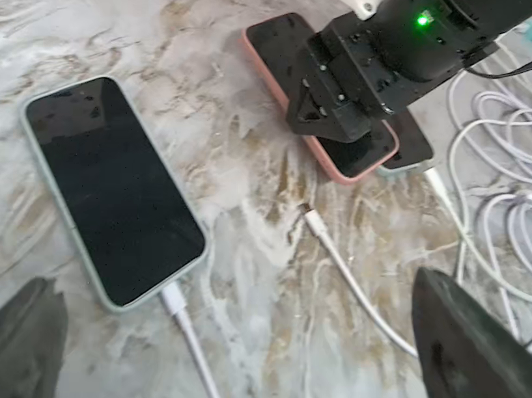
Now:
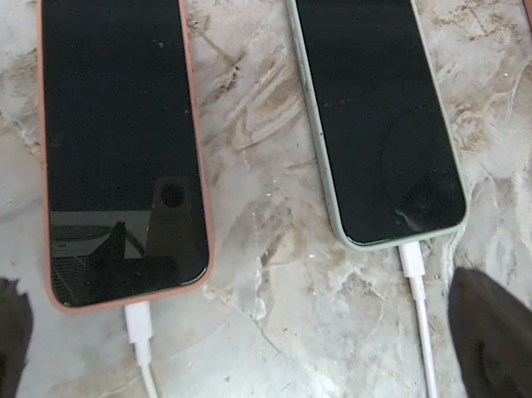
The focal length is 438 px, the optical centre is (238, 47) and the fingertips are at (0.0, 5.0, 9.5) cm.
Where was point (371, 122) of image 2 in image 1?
[116, 205]
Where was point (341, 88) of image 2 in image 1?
[85, 187]
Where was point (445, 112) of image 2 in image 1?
[176, 177]
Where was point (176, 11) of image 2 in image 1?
out of view
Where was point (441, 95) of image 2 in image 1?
[170, 167]
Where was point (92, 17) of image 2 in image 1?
out of view
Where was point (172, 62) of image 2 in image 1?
out of view
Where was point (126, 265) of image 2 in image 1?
out of view
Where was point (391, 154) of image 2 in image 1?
[138, 223]
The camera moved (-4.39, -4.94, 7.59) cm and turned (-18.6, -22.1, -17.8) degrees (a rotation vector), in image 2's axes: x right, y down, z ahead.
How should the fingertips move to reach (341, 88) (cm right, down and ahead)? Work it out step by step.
Same point in image 1: (85, 187)
Lens distortion: small
Without the rotation = (85, 187) rotated by (18.6, 22.1, 17.8) degrees = (250, 14)
Shift in x = 250 - 341 = -91 px
Pixels from centre = 250 - 238 = 12 px
Depth = (focal length × move right - pixels from centre × move ahead) / shift = (438 × (-4.39) - 12 × 7.59) / (-91) = (-1922.82 - 91.08) / (-91) = -2013.9 / (-91) = 22.1 cm
Right of the camera ≈ 5.2 cm
Down from the camera ≈ 1.9 cm
From the fingertips = (right, down, depth) - fingertips = (5.2, 1.9, 22.1) - (0.0, 5.0, 9.5) = (5.2, -3.1, 12.6) cm
Would closing now pinch that exact spot? no
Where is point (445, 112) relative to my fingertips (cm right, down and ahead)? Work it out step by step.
Same point in image 1: (176, 177)
Lens distortion: small
Without the rotation = (176, 177) rotated by (18.6, 22.1, 17.8) degrees = (331, 34)
Shift in x = 331 - 445 = -114 px
Pixels from centre = 331 - 238 = 93 px
Depth = (focal length × move right - pixels from centre × move ahead) / shift = (438 × (-4.39) - 93 × 7.59) / (-114) = (-1922.82 - 705.87) / (-114) = -2628.69 / (-114) = 23.1 cm
Right of the camera ≈ 10.9 cm
Down from the camera ≈ 3.2 cm
From the fingertips = (right, down, depth) - fingertips = (10.9, 3.2, 23.1) - (0.0, 5.0, 9.5) = (10.9, -1.8, 13.6) cm
Would closing now pinch that exact spot? no
